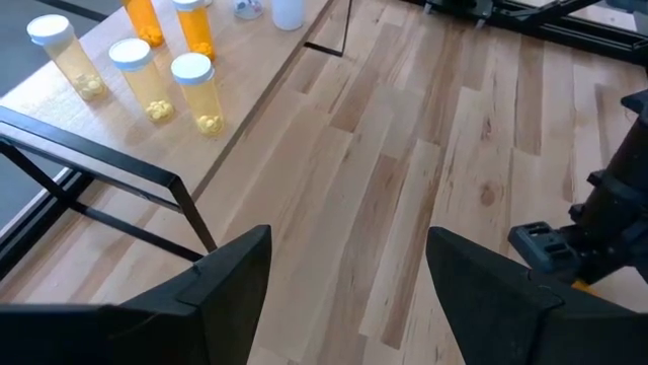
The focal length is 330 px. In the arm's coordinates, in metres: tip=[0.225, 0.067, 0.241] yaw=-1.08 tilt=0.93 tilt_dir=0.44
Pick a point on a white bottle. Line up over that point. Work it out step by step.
White bottle: pixel (285, 19)
Spot straight below the gripper: (320, 345)
Offset right in the picture ≈ -0.048 m
Offset up in the picture ≈ 0.286 m
Picture right, in the arm's axes = (cos(yaw), sin(yaw)) = (cos(-1.08), sin(-1.08)) = (0.471, -0.882)
Picture up, in the arm's axes = (-sin(yaw), cos(yaw)) = (0.882, 0.471)
Move = offset right × picture right + offset up × picture up = -0.048 × (0.471, -0.882) + 0.286 × (0.882, 0.471) = (0.230, 0.177) m
Goal = tip + move = (0.225, 0.067) + (0.230, 0.177) = (0.455, 0.244) m
Distance to move = √(0.230² + 0.177²) = 0.290 m
Lined up already (within 0.02 m)? 0.290 ≥ 0.02, so no
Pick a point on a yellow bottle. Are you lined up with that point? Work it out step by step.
Yellow bottle: pixel (192, 69)
Spot straight below the gripper: (320, 345)
Offset right in the picture ≈ -0.097 m
Offset up in the picture ≈ 0.140 m
Picture right, in the arm's axes = (cos(yaw), sin(yaw)) = (cos(-1.08), sin(-1.08)) = (0.471, -0.882)
Picture up, in the arm's axes = (-sin(yaw), cos(yaw)) = (0.882, 0.471)
Move = offset right × picture right + offset up × picture up = -0.097 × (0.471, -0.882) + 0.140 × (0.882, 0.471) = (0.078, 0.151) m
Goal = tip + move = (0.225, 0.067) + (0.078, 0.151) = (0.303, 0.218) m
Distance to move = √(0.078² + 0.151²) = 0.170 m
Lined up (within 0.02 m)? 0.170 ≥ 0.02, so no
